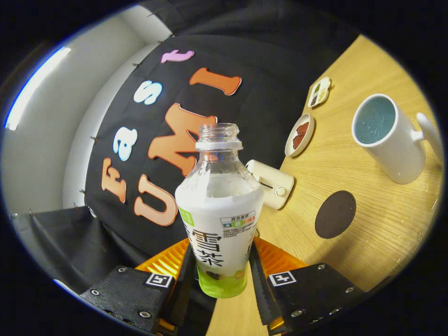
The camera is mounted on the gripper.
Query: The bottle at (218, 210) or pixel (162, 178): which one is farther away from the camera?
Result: Pixel (162, 178), it's more distant.
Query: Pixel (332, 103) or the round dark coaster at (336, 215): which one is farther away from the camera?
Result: Pixel (332, 103), it's more distant.
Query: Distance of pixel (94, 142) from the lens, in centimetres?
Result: It's 92.2 cm away.
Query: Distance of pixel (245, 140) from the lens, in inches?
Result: 27.9 in, roughly.
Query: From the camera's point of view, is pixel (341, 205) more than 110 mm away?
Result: yes
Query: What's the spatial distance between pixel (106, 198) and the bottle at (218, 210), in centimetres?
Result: It comes to 119.6 cm.
